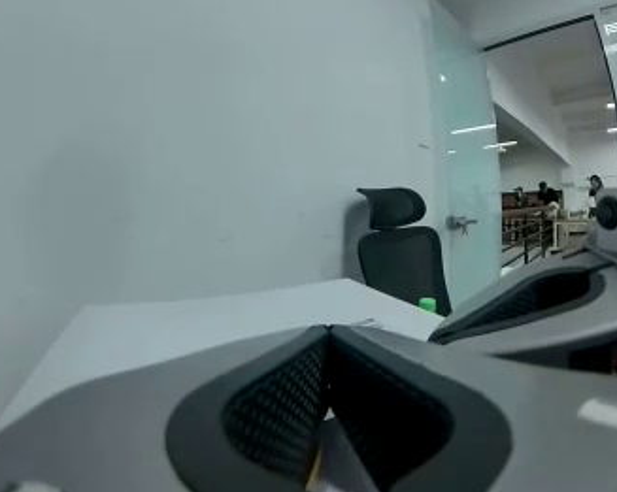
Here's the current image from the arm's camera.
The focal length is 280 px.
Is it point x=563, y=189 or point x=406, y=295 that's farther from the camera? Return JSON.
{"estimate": "point x=563, y=189"}
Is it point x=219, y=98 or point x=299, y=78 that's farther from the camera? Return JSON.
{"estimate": "point x=299, y=78"}
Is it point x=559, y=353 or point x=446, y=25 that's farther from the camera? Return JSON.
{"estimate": "point x=446, y=25"}
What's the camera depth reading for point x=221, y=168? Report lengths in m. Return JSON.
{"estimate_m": 0.772}
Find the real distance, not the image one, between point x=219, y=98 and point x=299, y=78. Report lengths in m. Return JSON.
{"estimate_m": 0.309}
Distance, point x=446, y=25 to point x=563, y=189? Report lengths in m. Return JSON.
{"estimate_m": 3.464}
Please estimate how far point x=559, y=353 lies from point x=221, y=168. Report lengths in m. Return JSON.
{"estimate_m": 0.809}
